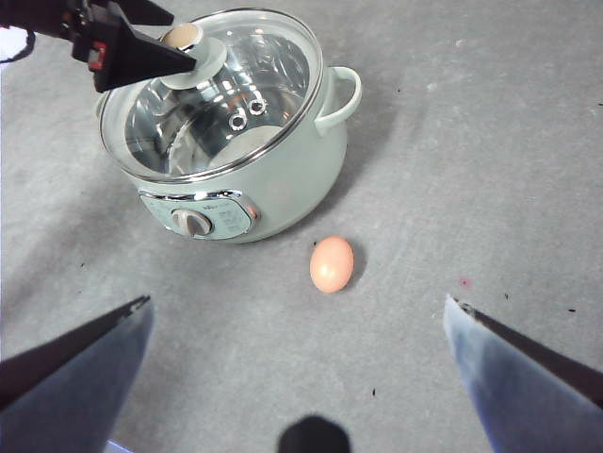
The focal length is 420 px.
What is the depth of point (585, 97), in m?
0.47
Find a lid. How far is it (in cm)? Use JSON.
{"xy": [179, 127], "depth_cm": 49.9}
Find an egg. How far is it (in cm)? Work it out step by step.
Position in the image: (332, 261)
Edge pixels: (332, 236), (332, 292)
Apparent size = 292 − 236 = 56 px
True size ≈ 5.7 cm
Distance = focal length × true size / apparent size = 420 × 5.7 / 56 = 42.8 cm
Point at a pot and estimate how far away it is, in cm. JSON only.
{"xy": [229, 146], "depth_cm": 53.3}
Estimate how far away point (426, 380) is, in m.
0.37
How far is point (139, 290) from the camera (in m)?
0.49
